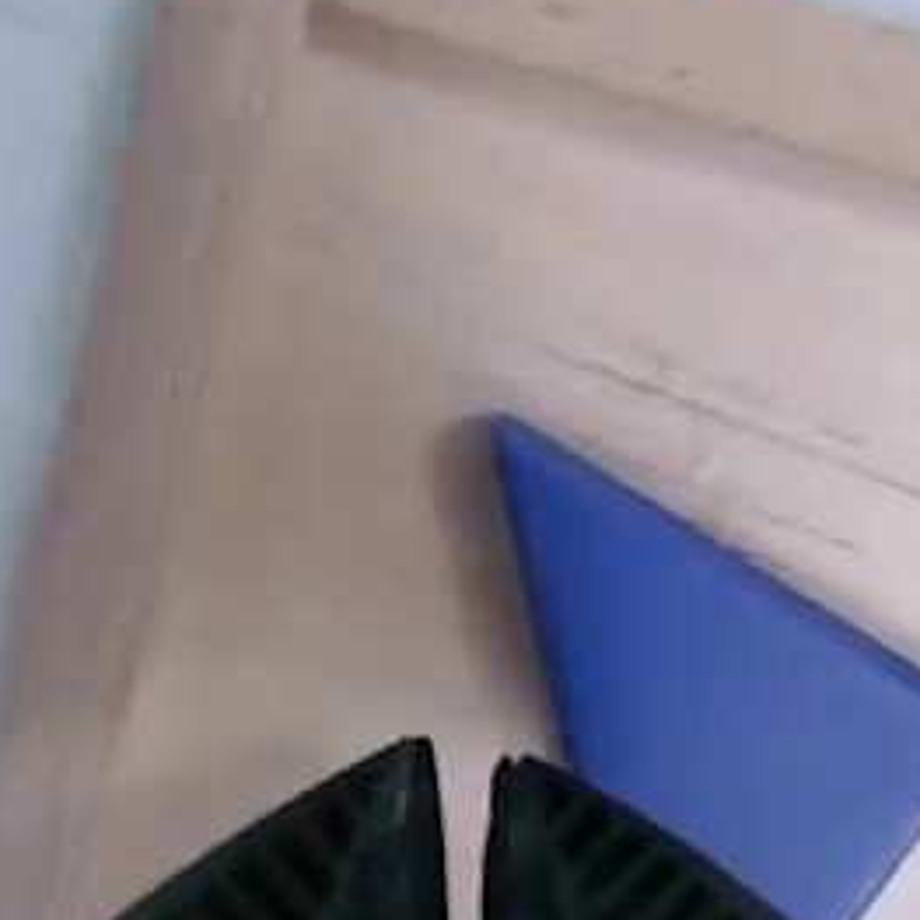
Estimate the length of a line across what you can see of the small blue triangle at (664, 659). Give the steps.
Real size ≈ 4.2 cm
Edges: (518, 557), (919, 839)
Apparent size = √((919 − 518)² + (839 − 557)²) = 490 px
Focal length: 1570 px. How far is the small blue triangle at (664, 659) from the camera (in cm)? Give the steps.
Depth = focal length × real size / apparent size = 1570 × 4.2 / 490 = 13.5 cm
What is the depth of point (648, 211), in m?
0.13
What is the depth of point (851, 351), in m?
0.13
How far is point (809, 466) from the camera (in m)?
0.13
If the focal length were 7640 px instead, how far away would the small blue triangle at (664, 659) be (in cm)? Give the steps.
Depth = focal length × real size / apparent size = 7640 × 4.2 / 490 = 65.5 cm
